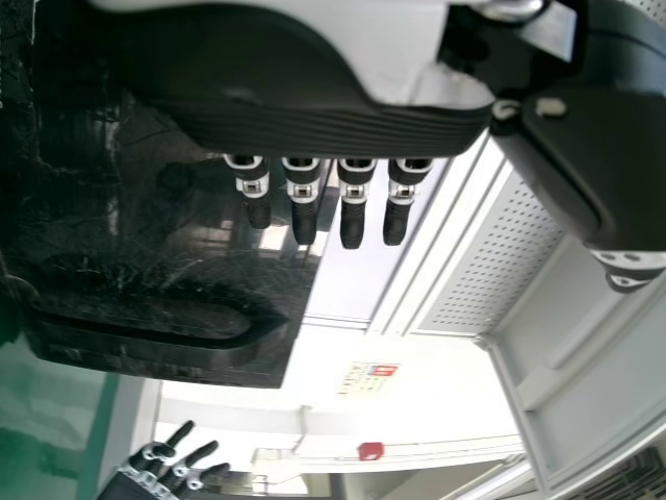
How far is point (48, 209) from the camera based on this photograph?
8.57 inches

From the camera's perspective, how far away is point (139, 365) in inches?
10.66

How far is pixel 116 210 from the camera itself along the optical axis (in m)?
0.228

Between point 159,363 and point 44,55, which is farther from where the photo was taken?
point 159,363

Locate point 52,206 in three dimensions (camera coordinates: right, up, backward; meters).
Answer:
(-0.185, 0.020, -0.217)

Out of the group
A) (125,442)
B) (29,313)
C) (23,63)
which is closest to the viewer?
(23,63)

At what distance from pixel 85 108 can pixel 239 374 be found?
0.789ft

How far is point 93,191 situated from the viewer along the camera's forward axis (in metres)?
0.217

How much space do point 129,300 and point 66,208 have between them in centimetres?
8.6

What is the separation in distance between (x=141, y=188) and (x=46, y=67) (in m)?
0.090

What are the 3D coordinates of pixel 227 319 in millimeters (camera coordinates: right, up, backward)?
(-86, -61, -294)

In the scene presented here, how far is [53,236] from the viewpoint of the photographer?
23.0cm

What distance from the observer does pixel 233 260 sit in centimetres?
26.5

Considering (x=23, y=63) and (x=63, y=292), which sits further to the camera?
(x=63, y=292)

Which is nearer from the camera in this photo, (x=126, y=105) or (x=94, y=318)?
(x=126, y=105)

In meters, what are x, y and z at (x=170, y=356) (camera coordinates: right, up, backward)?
(-0.121, -0.084, -0.262)

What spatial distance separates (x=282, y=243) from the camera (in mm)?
262

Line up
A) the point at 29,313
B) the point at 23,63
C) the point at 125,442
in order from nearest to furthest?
the point at 23,63 < the point at 29,313 < the point at 125,442

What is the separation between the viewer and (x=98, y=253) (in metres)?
0.245

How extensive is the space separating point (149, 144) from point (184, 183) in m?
0.032

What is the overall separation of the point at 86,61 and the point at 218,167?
0.311 feet

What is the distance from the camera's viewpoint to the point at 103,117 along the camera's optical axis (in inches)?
7.54

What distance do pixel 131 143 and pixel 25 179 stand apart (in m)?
0.081
